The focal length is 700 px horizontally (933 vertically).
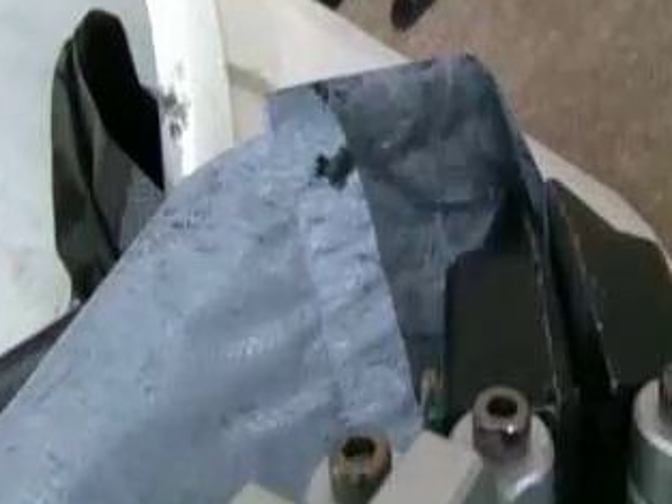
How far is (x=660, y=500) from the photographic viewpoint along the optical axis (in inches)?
3.33

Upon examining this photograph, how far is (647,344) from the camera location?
0.311 feet

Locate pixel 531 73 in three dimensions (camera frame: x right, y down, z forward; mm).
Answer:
(114, -78, 391)

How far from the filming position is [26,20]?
275mm

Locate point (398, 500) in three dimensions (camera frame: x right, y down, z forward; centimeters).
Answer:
(0.7, 2.0, 7.5)

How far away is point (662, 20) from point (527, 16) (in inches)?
3.52

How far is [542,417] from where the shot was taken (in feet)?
0.30

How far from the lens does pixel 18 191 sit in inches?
12.18

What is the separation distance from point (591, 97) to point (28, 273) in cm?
27.6

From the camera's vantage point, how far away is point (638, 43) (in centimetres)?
33.7

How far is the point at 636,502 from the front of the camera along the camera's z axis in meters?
0.09

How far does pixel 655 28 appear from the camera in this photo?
1.081 feet

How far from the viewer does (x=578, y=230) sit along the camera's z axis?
0.12 metres

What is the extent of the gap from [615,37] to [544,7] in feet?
0.17

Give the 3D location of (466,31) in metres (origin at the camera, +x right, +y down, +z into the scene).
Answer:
(0.084, -0.107, 0.437)
